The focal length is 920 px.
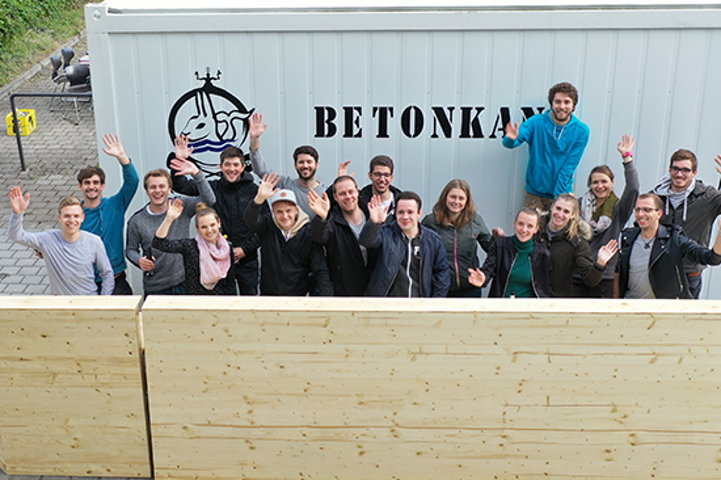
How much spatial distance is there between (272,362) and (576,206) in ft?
7.89

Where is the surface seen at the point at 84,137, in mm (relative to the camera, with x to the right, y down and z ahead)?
(-4132, -1540, 13704)

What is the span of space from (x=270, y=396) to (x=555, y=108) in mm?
3101

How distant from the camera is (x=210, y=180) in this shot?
755 centimetres

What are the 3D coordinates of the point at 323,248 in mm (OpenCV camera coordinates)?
(-265, 61, 6505)

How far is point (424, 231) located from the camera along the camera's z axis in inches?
250

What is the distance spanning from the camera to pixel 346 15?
7.09 metres

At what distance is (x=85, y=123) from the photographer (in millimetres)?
14268

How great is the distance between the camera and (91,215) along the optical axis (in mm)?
6921

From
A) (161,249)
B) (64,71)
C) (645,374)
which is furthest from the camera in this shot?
(64,71)

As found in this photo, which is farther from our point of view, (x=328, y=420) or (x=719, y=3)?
(x=719, y=3)

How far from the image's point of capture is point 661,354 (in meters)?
5.58

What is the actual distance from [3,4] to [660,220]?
14.6 m

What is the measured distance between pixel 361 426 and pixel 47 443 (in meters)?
2.08

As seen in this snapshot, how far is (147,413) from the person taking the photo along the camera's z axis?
5.89m

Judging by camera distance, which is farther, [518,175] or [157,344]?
[518,175]

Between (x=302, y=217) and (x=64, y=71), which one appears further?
(x=64, y=71)

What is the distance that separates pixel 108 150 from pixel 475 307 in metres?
3.25

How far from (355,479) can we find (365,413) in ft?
1.72

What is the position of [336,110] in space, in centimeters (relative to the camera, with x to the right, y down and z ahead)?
(-20, -104, 741)

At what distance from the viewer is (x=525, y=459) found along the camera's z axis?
19.3 feet

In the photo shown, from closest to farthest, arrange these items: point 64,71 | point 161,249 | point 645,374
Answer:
point 645,374 → point 161,249 → point 64,71

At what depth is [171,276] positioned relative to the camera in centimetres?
682
